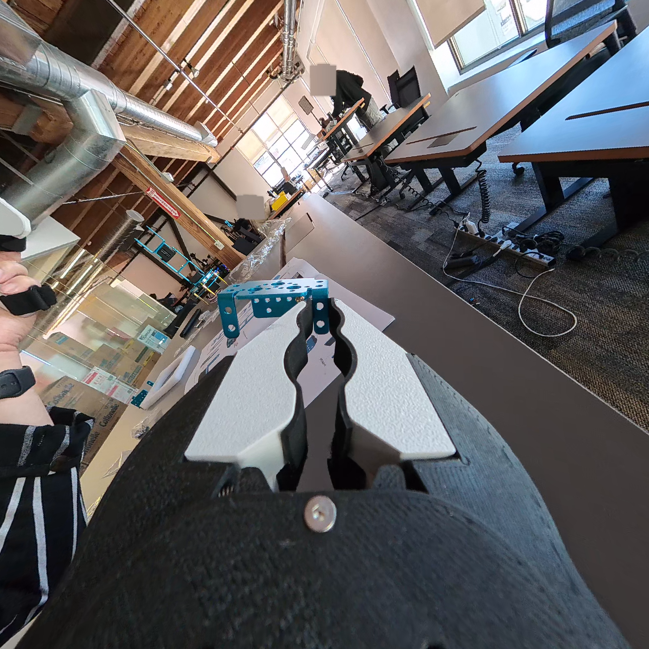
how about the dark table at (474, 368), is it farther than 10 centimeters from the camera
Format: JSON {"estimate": true}
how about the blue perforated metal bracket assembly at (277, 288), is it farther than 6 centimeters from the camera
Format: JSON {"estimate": true}
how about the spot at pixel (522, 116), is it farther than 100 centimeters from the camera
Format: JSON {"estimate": true}
